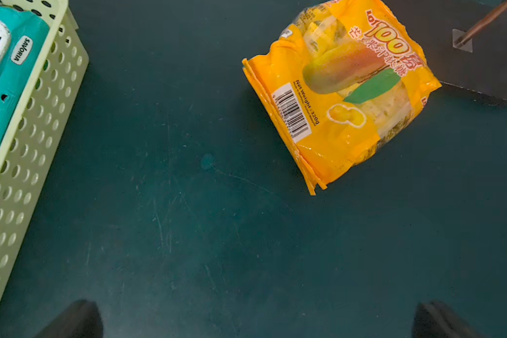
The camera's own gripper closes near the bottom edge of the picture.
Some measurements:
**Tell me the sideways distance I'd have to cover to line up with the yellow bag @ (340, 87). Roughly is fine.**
8 centimetres right

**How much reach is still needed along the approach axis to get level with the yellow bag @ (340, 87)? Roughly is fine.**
24 centimetres

